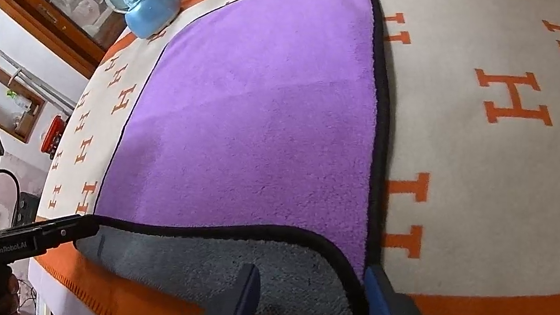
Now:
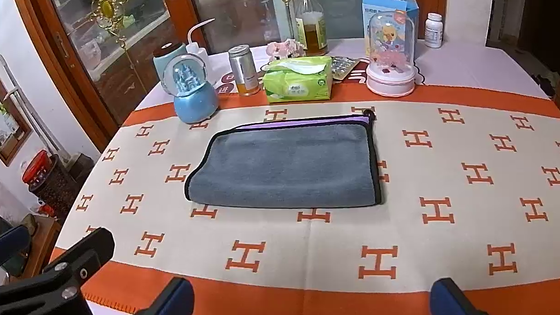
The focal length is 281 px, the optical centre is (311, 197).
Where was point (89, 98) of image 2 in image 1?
[91, 51]
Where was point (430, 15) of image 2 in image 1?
out of view
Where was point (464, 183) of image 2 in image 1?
[555, 52]
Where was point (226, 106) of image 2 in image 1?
[188, 5]
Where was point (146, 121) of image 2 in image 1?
[116, 52]
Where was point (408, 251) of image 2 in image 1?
[454, 188]
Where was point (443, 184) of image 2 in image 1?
[518, 51]
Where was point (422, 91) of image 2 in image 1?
out of view
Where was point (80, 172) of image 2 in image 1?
hidden
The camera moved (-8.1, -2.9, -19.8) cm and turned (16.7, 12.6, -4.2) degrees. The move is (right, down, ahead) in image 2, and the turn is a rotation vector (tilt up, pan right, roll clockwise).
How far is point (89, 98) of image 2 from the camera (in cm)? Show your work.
Same point in image 1: (91, 51)
Lens distortion: too large to triangulate
Depth ≈ 101.0 cm
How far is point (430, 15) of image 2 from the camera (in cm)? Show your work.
Same point in image 1: out of view, so can't triangulate
Depth ≈ 61.9 cm
